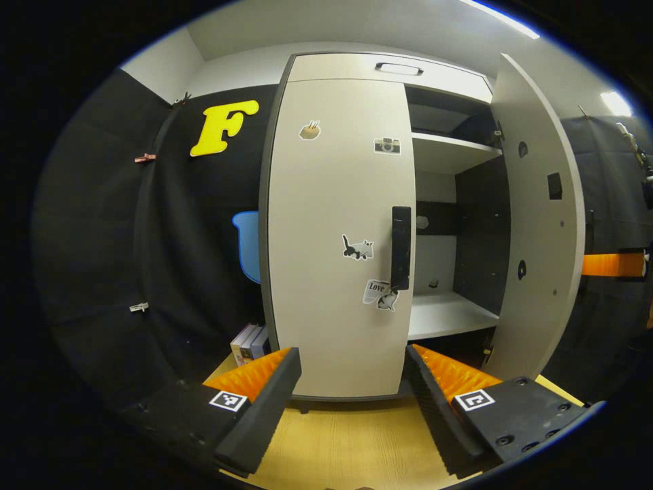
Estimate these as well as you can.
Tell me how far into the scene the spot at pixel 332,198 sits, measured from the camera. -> 352 mm
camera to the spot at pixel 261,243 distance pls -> 361 mm
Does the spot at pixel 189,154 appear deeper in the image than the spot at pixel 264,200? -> Yes
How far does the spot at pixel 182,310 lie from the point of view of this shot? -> 786 mm
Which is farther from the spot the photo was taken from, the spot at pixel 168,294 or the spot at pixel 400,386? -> The spot at pixel 168,294
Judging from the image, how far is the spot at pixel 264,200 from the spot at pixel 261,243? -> 83 mm
